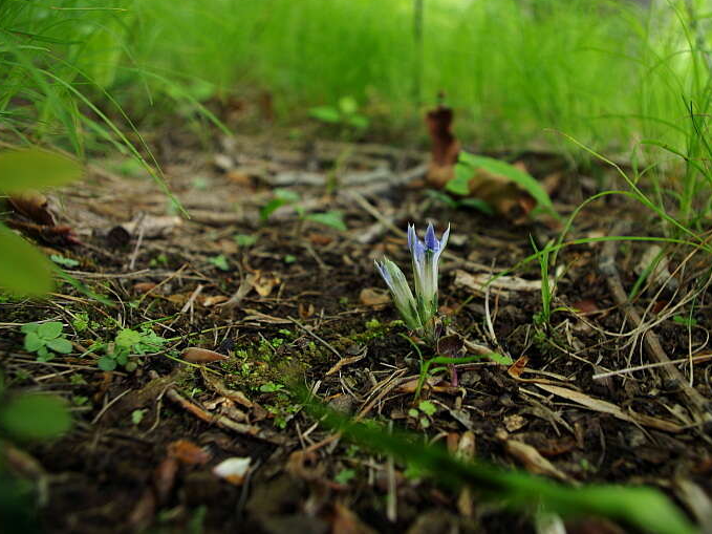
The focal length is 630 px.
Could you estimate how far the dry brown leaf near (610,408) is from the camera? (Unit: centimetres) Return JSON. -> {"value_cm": 26.2}
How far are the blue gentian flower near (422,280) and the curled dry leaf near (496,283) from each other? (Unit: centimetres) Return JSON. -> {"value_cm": 6.6}
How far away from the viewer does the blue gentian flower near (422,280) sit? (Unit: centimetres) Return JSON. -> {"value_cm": 29.5}
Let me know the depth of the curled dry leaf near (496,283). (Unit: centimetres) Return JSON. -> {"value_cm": 34.7}
